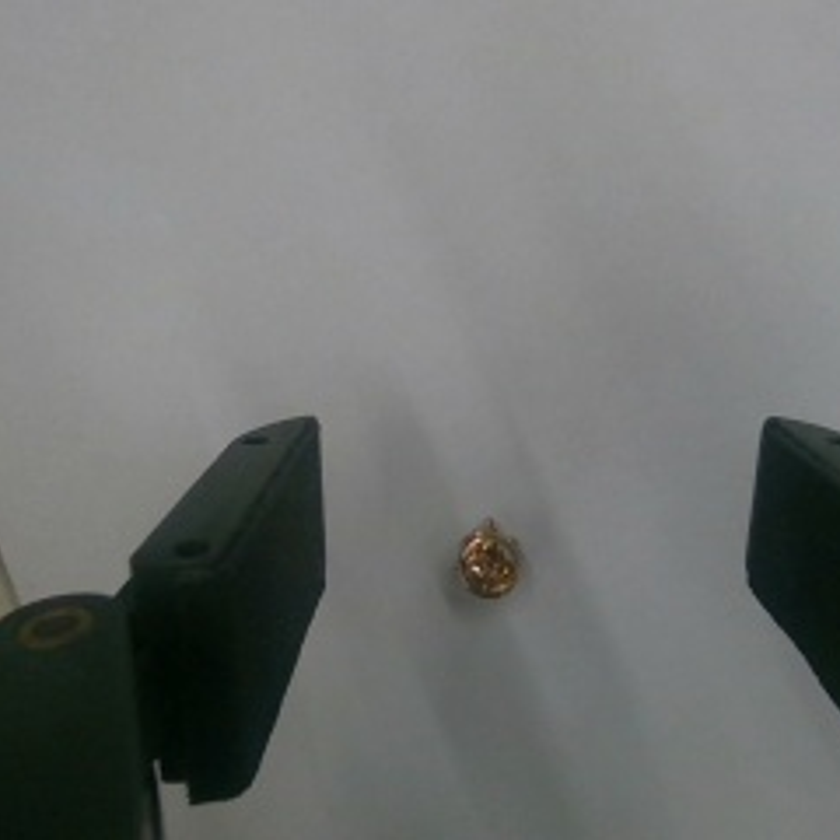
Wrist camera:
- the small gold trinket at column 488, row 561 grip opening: 1.2 centimeters
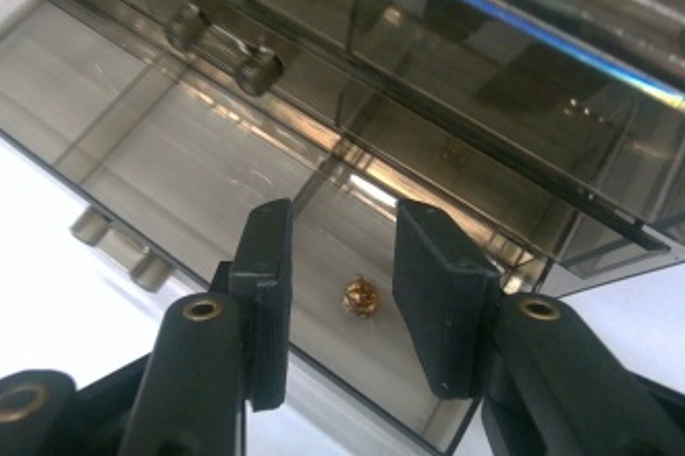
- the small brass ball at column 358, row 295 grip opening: 1.3 centimeters
